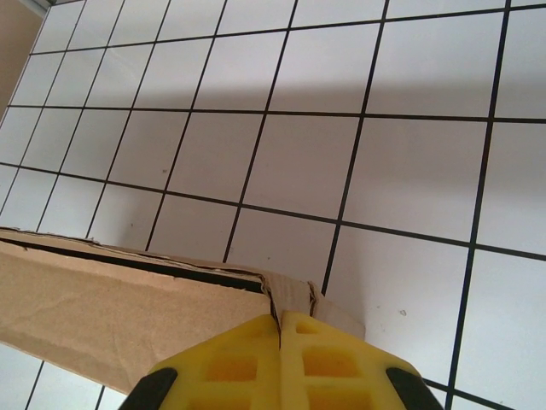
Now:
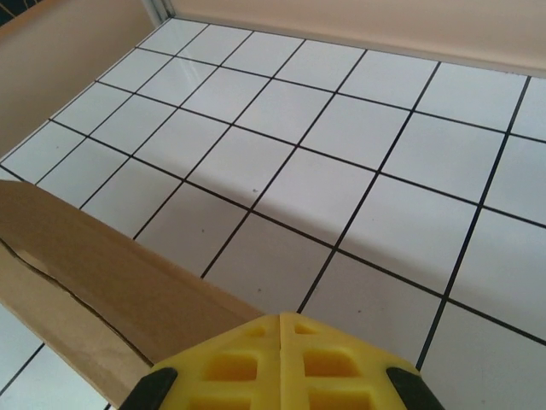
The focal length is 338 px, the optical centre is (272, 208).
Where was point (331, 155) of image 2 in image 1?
[221, 110]
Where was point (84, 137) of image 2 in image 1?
[17, 169]
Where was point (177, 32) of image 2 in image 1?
[60, 21]
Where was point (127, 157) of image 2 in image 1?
[56, 176]
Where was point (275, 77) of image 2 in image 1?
[158, 40]
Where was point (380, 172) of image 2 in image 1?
[267, 112]
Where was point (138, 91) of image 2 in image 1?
[46, 103]
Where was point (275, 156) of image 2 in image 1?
[173, 130]
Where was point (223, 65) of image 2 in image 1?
[109, 45]
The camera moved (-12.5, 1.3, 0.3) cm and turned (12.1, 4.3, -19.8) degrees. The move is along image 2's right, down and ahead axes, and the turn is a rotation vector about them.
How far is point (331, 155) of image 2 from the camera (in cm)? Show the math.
Same point in image 1: (221, 110)
Lens distortion: small
With the camera's turn undone = (221, 110) rotated by (-12.1, -4.3, 19.8) degrees = (221, 167)
Parallax in x = 221 − 331 = -110 px
Pixels from centre = 221 − 272 = -51 px
Depth = (focal length × move right − pixels from centre × move ahead) ÷ parallax = (338 × (-12.5) − (-51) × 0.3) ÷ (-110) = (-4225 − (-15.3)) ÷ (-110) = -4209.7 ÷ (-110) = 38.3 cm
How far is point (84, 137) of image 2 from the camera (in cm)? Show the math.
Same point in image 1: (17, 169)
Lens distortion: small
With the camera's turn undone = (17, 169) rotated by (-12.1, -4.3, 19.8) degrees = (1, 148)
Parallax in x = 1 − 84 = -83 px
Pixels from centre = 1 − 272 = -271 px
Depth = (focal length × move right − pixels from centre × move ahead) ÷ parallax = (338 × (-12.5) − (-271) × 0.3) ÷ (-83) = (-4225 − (-81.3)) ÷ (-83) = -4143.7 ÷ (-83) = 49.9 cm
